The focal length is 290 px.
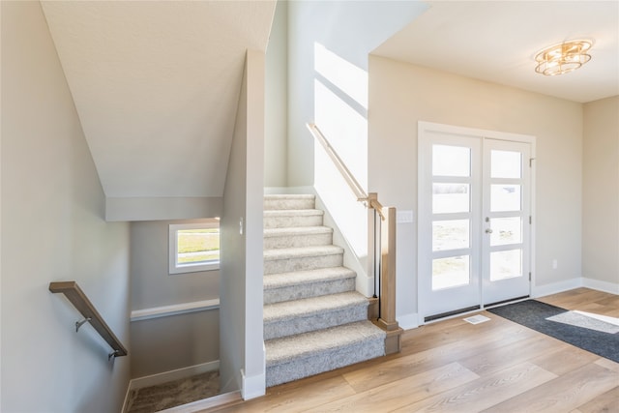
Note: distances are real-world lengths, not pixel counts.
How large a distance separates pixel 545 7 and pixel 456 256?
2340 mm

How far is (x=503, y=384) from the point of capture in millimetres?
2119

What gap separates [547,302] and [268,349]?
12.0 feet

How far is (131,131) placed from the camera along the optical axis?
7.31ft

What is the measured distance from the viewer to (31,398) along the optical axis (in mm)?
1411

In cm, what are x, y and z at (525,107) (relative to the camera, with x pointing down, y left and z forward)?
(-125, -275, 373)

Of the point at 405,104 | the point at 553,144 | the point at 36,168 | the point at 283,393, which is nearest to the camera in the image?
the point at 36,168

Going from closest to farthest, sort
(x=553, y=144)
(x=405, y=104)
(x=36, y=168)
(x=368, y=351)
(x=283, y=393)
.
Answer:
(x=36, y=168), (x=283, y=393), (x=368, y=351), (x=405, y=104), (x=553, y=144)

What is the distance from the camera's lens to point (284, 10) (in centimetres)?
503

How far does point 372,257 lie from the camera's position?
2.81m

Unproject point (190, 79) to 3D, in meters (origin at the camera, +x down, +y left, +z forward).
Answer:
(-0.88, 0.83, 2.03)

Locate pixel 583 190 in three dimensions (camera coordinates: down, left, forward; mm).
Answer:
(-240, -4011, 4293)

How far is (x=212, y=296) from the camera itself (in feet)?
15.4

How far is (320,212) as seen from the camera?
363 centimetres

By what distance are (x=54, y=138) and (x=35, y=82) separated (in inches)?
12.8

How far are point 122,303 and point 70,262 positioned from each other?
6.24ft

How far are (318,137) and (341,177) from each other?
2.20 feet

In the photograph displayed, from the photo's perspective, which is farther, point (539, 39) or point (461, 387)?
point (539, 39)

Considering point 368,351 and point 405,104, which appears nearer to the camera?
point 368,351

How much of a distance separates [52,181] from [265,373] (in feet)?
5.92

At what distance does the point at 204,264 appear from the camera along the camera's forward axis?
4664mm

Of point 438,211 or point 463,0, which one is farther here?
point 438,211

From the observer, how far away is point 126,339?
377cm
